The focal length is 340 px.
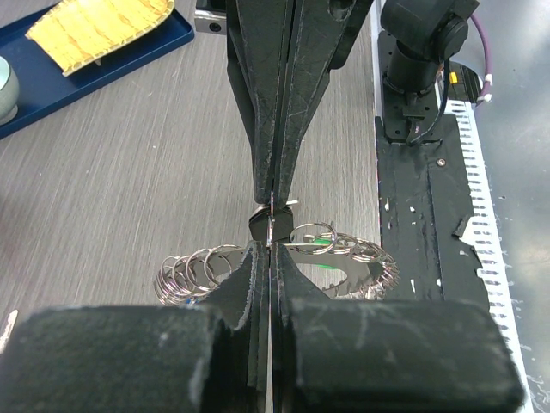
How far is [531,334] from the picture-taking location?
32.5 cm

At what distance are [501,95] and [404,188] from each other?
0.202 meters

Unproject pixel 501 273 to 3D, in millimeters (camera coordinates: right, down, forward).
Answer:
(236, 68, 350)

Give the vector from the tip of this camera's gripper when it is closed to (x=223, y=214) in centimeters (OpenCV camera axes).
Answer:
(-5.9, -1.1, 24.8)

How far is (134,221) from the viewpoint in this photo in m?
0.399

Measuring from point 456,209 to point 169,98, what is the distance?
40.2 cm

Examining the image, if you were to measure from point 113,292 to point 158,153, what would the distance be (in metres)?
0.180

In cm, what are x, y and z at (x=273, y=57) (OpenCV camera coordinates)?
(-0.1, -5.3, 11.8)

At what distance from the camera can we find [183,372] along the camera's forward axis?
0.030 meters

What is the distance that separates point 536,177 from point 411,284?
0.679 ft

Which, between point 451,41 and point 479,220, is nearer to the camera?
point 451,41

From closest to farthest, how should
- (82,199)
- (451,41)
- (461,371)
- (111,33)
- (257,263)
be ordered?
(461,371) → (257,263) → (451,41) → (82,199) → (111,33)

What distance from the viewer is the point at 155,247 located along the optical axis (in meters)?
0.384

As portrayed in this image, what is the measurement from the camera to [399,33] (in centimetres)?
36.6

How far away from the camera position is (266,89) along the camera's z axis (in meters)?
0.123

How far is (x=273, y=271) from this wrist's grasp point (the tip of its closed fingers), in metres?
0.043

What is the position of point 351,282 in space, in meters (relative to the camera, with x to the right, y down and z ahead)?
(0.040, 0.040, 0.182)

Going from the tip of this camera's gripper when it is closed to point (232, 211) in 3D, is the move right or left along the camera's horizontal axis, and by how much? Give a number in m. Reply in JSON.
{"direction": "left", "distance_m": 0.048}

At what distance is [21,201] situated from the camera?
420 mm

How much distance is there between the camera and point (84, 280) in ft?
1.220

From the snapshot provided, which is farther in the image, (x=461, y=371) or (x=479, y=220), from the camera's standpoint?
(x=479, y=220)

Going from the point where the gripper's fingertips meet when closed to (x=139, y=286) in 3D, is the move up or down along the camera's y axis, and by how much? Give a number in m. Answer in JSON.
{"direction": "down", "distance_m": 0.067}

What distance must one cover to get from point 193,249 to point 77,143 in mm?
233

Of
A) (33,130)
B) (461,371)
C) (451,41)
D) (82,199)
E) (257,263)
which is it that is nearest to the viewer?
(461,371)

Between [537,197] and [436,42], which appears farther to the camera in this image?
[537,197]

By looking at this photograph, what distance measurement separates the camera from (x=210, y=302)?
0.081m

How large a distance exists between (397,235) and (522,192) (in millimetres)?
160
